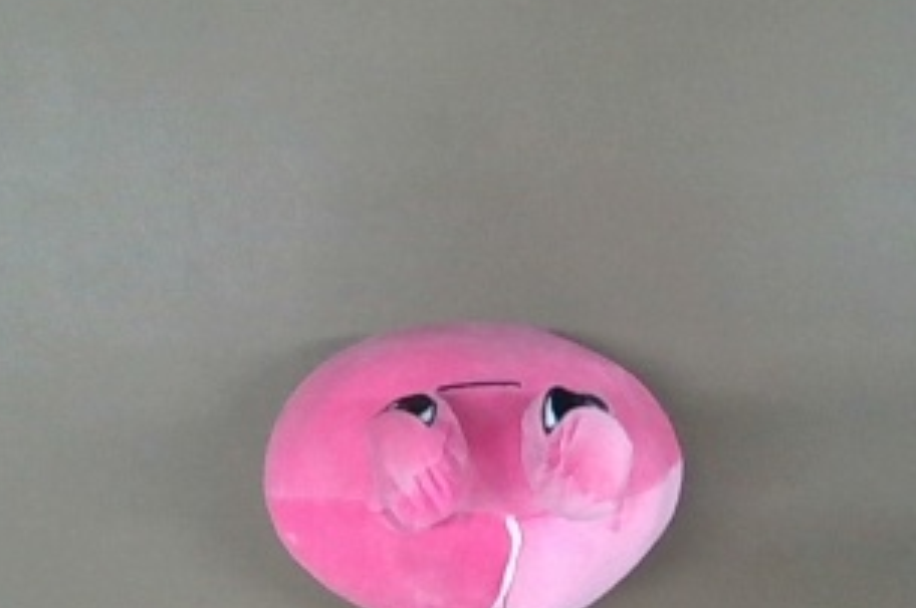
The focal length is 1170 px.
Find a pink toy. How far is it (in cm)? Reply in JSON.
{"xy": [471, 477], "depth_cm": 46.4}
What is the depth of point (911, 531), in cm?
63.3
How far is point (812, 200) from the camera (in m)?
0.615
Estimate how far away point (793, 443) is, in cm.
62.7
